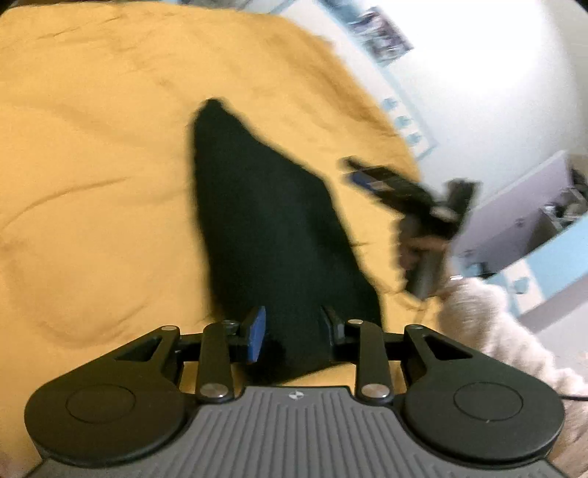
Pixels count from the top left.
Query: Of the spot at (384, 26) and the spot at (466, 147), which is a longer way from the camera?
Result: spot at (466, 147)
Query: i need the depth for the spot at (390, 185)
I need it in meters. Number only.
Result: 0.32
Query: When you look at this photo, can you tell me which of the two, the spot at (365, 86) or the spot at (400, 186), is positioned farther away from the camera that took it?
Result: spot at (365, 86)
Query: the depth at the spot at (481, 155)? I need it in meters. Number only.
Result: 1.79
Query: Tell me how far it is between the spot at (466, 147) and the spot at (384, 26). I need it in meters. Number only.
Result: 1.11
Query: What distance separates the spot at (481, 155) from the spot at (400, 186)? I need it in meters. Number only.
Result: 2.12
